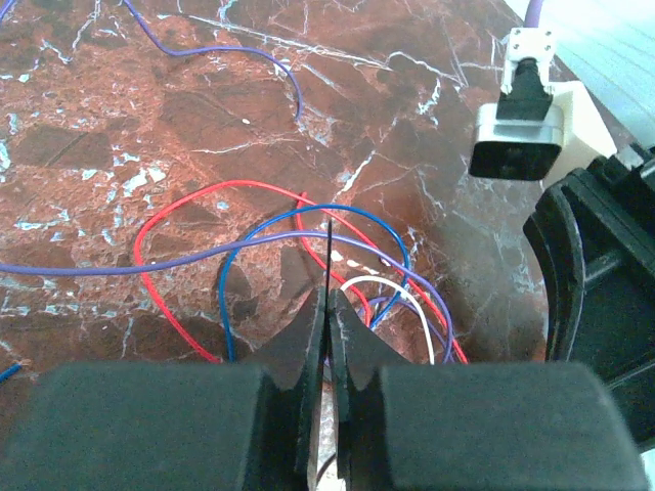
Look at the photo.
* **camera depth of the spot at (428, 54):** 312 mm
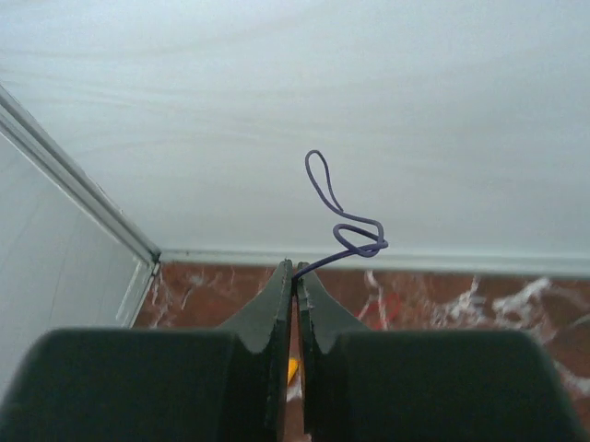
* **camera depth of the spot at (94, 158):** 541 mm
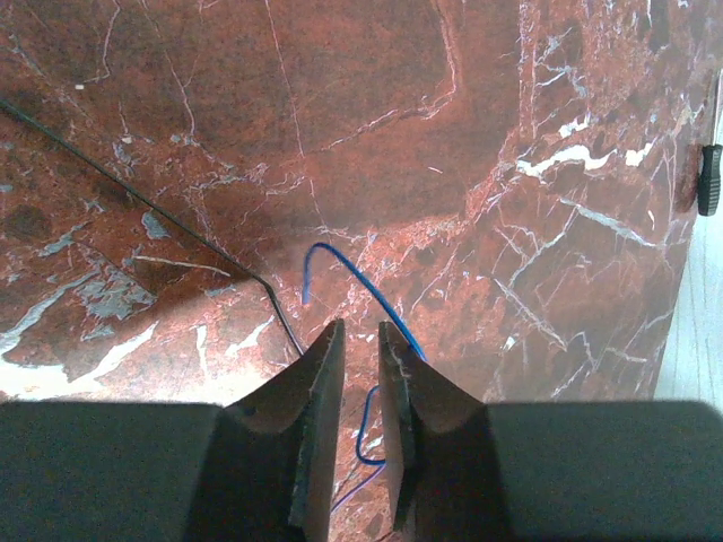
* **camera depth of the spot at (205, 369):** 154 mm
